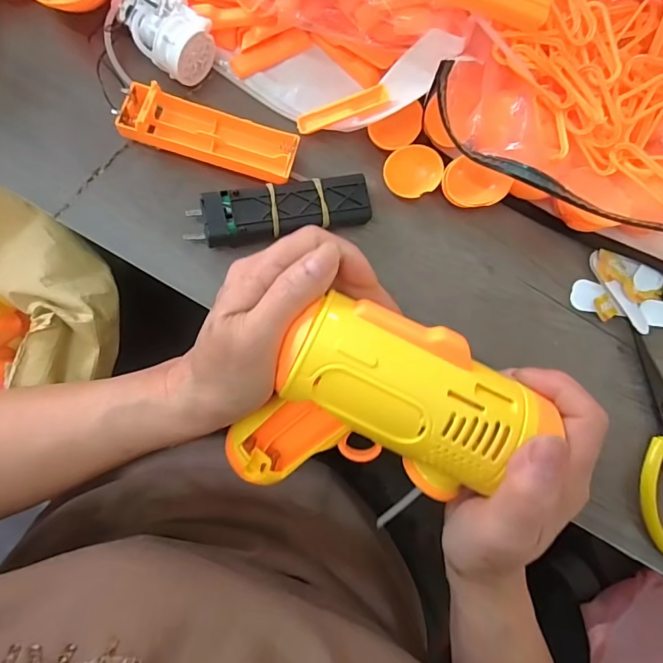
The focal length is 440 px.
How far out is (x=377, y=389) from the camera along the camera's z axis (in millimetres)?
200

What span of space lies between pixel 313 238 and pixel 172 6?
19.4 centimetres

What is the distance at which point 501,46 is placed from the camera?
277 millimetres

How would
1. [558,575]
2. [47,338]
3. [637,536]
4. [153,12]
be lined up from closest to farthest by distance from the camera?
[153,12] < [47,338] < [637,536] < [558,575]

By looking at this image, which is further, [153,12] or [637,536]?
[637,536]

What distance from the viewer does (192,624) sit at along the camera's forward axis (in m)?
0.181

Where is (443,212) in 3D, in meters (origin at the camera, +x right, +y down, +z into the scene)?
(0.080, -0.086, 0.315)

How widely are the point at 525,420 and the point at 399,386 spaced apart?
0.203 ft

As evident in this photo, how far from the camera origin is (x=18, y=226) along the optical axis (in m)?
0.323

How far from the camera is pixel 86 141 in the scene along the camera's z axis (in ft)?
0.915

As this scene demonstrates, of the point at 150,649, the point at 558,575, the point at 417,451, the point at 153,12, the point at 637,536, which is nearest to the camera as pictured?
the point at 150,649

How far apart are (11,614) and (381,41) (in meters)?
0.360

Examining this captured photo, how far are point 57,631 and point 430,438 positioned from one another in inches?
6.38

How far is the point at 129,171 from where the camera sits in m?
0.285

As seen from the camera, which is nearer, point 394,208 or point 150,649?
point 150,649

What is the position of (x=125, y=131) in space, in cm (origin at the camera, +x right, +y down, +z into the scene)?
(-13.0, -12.6, 26.8)

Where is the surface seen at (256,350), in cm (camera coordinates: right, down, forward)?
(-3.3, 0.8, 19.1)

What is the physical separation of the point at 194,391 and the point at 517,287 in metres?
0.237

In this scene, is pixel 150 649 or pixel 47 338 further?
pixel 47 338

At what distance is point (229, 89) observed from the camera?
29.9 centimetres

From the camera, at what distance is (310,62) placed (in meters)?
0.308

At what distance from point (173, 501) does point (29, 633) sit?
12.5 cm

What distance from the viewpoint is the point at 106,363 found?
31.3cm
